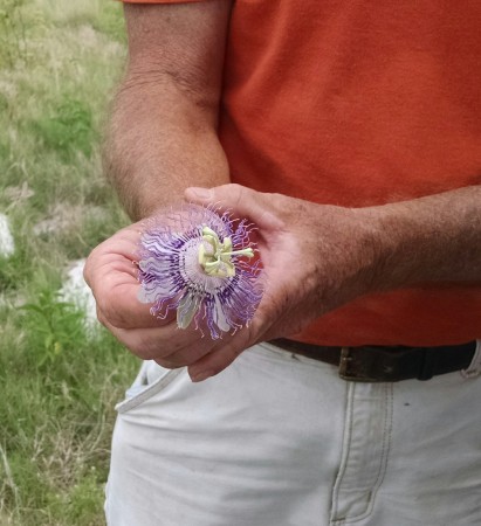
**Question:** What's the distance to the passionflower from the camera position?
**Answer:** 82.9 cm.

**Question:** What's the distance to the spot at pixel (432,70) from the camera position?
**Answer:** 105.6 cm.

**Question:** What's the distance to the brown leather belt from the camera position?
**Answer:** 113.1 cm.

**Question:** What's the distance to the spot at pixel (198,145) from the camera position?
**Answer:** 110.9 cm.

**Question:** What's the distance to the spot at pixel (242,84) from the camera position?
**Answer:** 114.6 cm.

